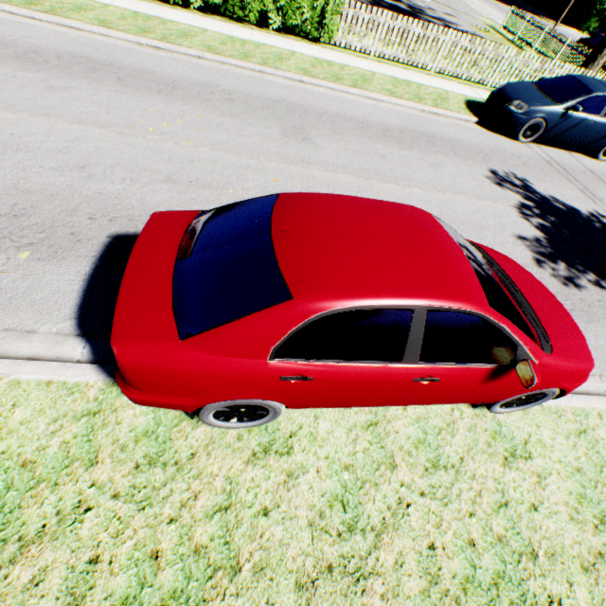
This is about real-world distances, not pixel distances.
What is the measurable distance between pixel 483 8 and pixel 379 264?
40.8m

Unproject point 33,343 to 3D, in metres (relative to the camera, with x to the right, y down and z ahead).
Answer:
(-2.72, 0.41, 3.05)

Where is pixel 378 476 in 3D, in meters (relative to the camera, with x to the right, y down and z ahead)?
(0.72, 1.65, 2.88)

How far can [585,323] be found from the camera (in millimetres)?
4988

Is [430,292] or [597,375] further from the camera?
[597,375]

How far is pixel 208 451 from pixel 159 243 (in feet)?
6.14

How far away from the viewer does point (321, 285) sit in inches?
80.8

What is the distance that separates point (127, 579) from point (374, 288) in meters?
2.70

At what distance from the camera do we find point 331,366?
2.25m

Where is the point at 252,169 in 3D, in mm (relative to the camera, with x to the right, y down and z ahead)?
(-928, -2437, 5551)

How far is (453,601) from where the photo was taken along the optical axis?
245cm

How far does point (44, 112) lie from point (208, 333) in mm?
6184

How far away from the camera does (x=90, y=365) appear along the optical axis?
2928mm

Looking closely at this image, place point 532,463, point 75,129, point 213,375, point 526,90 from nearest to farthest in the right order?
point 213,375 → point 532,463 → point 75,129 → point 526,90

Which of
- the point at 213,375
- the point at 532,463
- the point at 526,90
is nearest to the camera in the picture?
the point at 213,375

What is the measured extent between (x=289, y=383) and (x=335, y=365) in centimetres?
37

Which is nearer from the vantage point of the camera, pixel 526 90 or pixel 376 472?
pixel 376 472

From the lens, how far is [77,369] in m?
2.88

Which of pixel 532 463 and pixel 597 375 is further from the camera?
pixel 597 375

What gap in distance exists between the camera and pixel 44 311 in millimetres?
3262

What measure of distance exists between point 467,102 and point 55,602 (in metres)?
14.0

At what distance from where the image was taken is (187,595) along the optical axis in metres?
2.17

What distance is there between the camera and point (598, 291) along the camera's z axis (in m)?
5.59
